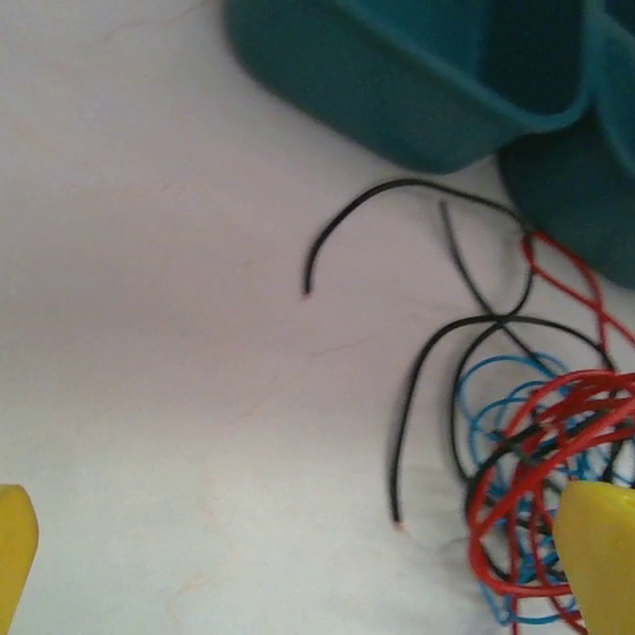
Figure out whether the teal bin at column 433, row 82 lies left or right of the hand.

right

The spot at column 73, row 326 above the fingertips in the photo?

yes

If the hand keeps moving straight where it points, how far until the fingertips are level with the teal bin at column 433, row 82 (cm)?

~13.7 centimetres

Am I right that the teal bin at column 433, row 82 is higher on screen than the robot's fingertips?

yes

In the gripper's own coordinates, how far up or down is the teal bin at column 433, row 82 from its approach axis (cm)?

up: 6.7 centimetres

